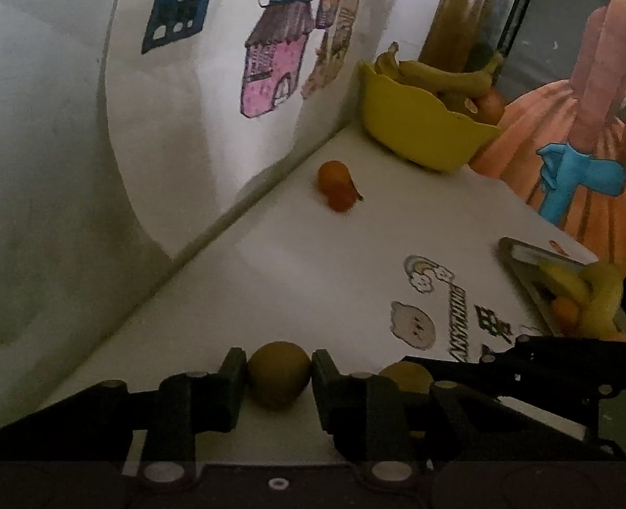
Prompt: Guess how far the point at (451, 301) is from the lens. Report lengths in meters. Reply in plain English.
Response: Along the camera's viewing axis, the point at (451, 301) is 0.281 meters out.

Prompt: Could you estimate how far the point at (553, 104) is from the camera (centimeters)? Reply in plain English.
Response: Relative to the camera, the point at (553, 104) sits at a depth of 70.8 centimeters.

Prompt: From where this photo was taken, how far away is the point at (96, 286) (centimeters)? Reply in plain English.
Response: The z-distance from the camera to the point at (96, 286) is 14.5 centimeters.

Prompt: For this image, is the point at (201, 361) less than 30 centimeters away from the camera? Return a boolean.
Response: true

